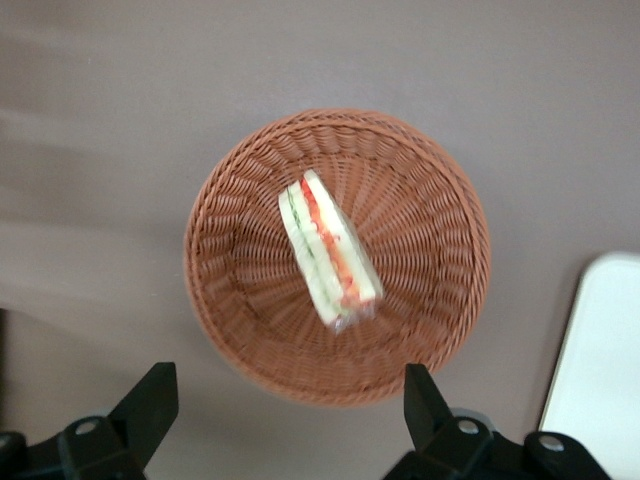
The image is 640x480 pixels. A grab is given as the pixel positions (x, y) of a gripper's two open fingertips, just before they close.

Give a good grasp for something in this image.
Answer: [[290, 291], [370, 233]]

